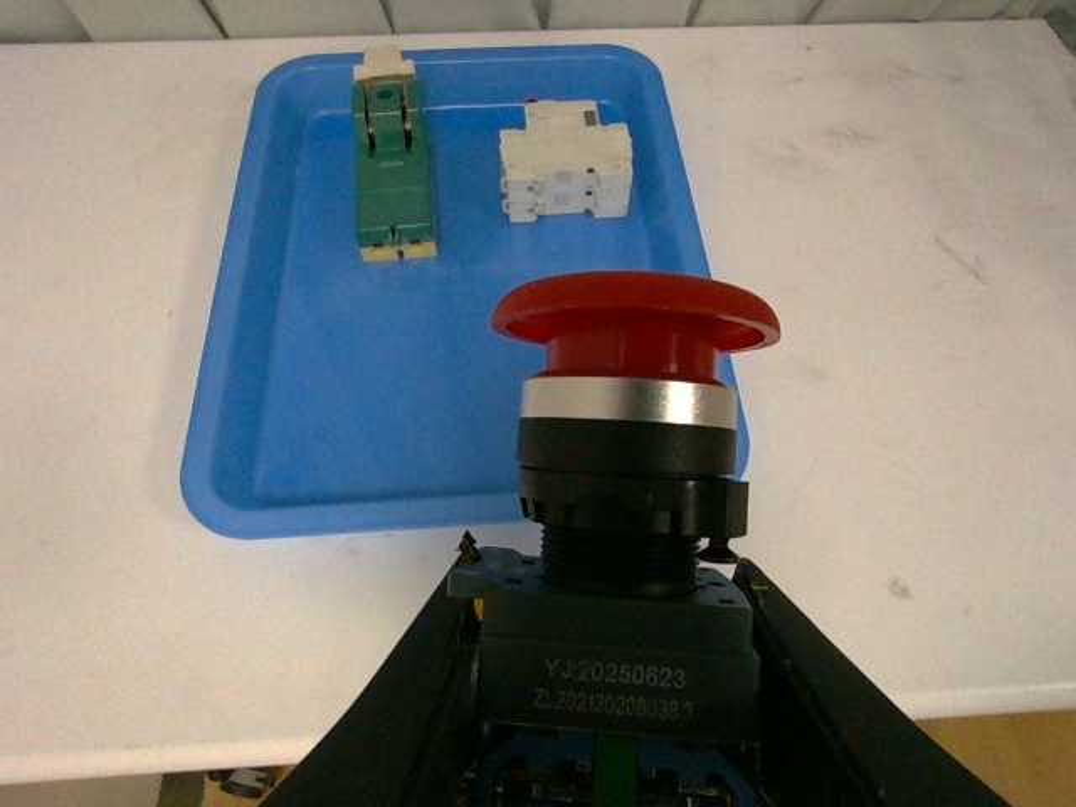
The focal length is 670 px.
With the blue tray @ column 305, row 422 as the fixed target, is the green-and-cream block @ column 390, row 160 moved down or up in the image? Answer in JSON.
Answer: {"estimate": "down"}
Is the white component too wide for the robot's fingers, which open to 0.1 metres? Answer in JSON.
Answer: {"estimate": false}
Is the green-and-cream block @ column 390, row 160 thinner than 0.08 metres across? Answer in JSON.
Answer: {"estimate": true}
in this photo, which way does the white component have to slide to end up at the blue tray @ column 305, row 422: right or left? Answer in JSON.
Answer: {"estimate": "left"}
